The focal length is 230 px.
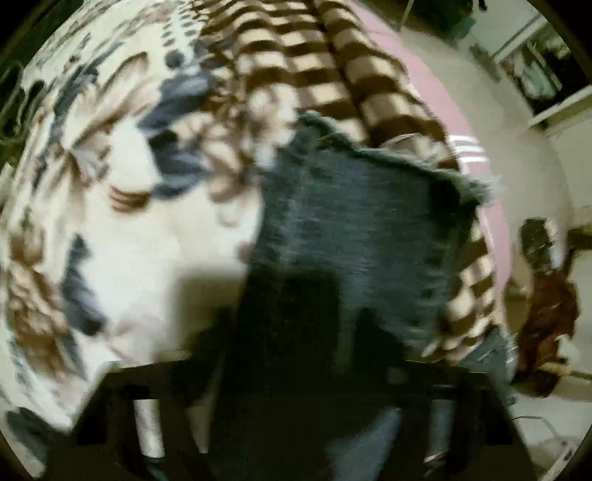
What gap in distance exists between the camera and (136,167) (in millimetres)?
102

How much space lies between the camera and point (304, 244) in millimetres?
110

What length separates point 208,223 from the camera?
0.109m

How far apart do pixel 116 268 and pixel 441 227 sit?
0.189 meters

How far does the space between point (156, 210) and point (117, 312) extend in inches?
2.70

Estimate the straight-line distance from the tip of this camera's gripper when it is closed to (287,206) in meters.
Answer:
0.062

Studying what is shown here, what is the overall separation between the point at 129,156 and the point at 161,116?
0.031 metres

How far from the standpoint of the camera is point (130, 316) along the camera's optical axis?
0.350 ft

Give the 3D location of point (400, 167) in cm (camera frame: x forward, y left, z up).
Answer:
(10.7, -5.6, 4.5)

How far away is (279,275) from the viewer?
109mm

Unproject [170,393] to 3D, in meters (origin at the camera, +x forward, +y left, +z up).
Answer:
(0.054, 0.040, -0.045)

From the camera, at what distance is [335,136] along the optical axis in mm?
106

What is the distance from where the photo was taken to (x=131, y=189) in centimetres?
10.3

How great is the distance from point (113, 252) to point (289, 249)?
0.104 meters

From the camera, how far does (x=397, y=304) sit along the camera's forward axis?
11.6 cm

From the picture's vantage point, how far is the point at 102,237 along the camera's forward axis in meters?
0.101

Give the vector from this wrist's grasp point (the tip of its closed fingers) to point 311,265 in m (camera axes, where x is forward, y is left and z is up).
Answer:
(-0.019, -0.007, 0.030)

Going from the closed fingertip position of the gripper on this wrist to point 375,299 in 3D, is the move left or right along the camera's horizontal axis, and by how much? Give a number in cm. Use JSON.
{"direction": "right", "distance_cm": 4.2}

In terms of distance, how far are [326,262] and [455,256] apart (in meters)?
0.083

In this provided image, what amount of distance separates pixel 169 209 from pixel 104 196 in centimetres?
5.0

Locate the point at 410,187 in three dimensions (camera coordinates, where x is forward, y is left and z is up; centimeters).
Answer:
(10.9, -6.2, 3.4)
